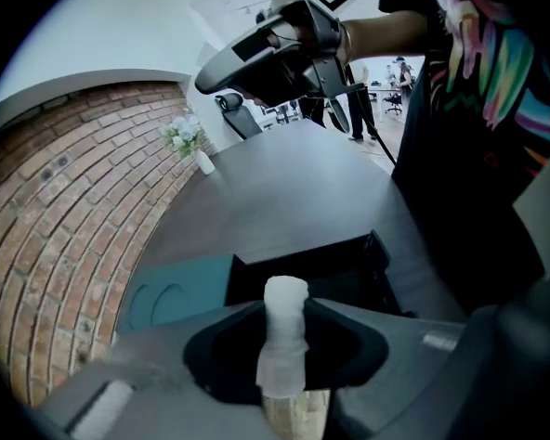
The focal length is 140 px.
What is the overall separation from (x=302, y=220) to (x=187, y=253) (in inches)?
11.20

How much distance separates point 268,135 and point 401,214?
0.87 meters

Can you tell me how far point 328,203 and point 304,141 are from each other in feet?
1.32

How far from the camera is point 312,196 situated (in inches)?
11.51

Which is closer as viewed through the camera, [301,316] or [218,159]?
[301,316]

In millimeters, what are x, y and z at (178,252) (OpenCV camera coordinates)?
(-255, 83, 326)

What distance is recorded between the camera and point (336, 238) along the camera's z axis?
0.682ft

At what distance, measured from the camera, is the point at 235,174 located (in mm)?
525

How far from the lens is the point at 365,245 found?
15.5cm

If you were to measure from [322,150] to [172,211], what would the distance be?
2.103 feet

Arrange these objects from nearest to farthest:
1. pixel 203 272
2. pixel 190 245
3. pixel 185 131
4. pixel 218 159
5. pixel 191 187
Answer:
1. pixel 203 272
2. pixel 190 245
3. pixel 185 131
4. pixel 191 187
5. pixel 218 159

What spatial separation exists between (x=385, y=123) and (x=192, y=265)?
423.1cm

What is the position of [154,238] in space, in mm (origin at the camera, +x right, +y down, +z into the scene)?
(-464, 62, 448)

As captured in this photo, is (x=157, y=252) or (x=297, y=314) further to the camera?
(x=157, y=252)

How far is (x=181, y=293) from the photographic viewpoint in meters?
0.14

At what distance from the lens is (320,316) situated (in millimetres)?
71

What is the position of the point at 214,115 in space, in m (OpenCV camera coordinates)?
(-0.488, -0.843, 0.954)

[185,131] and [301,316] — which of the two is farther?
[185,131]

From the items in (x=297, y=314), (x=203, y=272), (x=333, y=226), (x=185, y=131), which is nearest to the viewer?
(x=297, y=314)

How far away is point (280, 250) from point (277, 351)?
15.7cm

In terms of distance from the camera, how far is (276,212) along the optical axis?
0.30 meters

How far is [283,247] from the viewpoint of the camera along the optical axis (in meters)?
0.23

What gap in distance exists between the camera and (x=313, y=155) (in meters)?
0.42
